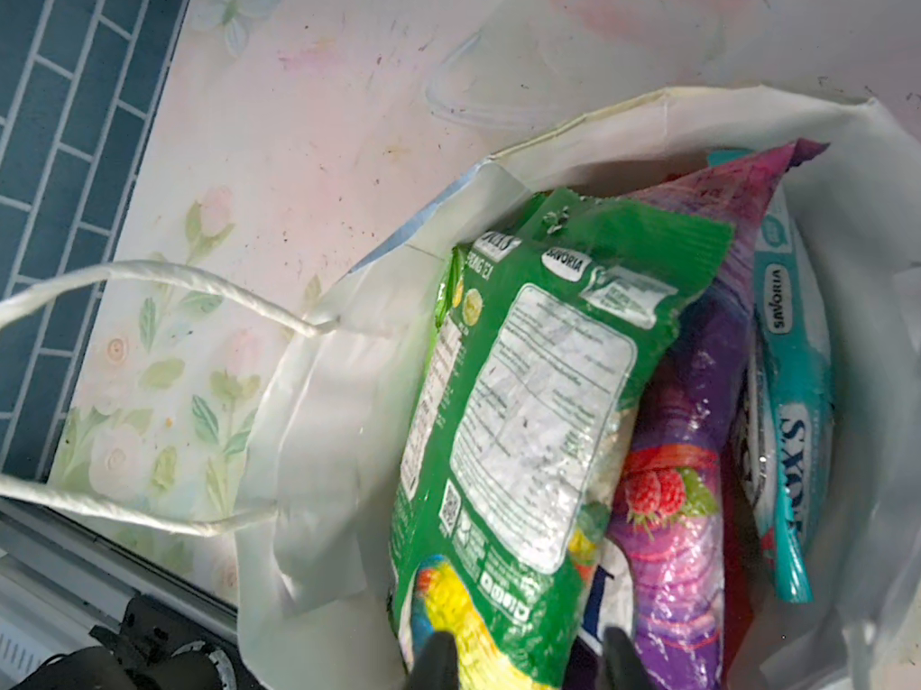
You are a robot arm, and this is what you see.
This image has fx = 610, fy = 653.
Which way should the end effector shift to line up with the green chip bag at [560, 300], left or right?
right
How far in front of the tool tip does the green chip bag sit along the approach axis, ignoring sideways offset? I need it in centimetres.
8.6
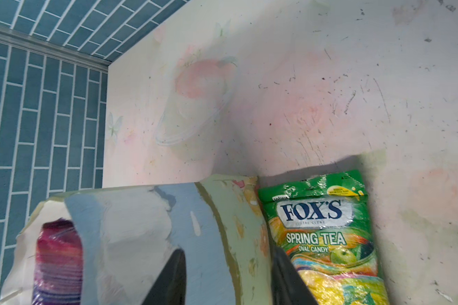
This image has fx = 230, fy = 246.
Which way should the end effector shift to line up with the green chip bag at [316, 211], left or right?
right
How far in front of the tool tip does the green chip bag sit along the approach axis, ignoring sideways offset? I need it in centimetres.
13.9
